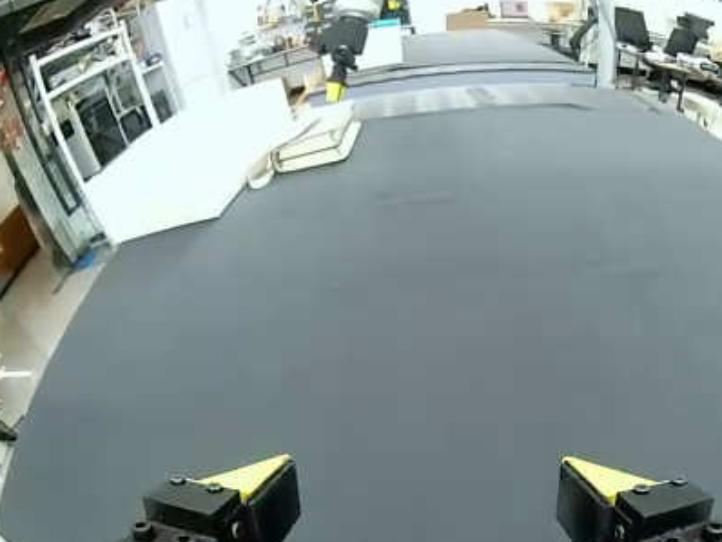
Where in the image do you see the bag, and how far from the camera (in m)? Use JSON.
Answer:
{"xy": [321, 138], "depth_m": 0.691}

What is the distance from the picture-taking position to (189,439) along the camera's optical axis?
0.981 ft

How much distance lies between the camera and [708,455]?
168 mm

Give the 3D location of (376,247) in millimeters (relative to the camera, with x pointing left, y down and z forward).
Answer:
(-17, -27, 442)

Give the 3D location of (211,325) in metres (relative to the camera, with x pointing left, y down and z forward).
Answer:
(0.171, 0.055, 0.410)

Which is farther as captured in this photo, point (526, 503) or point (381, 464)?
point (381, 464)

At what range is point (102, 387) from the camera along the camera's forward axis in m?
0.382

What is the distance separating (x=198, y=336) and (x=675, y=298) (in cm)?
50.7

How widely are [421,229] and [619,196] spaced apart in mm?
279

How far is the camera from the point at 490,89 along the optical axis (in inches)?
35.83

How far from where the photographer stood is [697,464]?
167 mm

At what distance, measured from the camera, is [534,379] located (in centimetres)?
26.5

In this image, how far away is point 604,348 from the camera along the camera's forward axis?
26.7 cm

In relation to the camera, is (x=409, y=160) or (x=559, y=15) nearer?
(x=409, y=160)

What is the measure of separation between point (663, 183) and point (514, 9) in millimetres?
4754

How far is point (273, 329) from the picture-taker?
0.380 metres

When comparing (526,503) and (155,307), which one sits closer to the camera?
(526,503)

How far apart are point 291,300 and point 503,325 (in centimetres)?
21.9
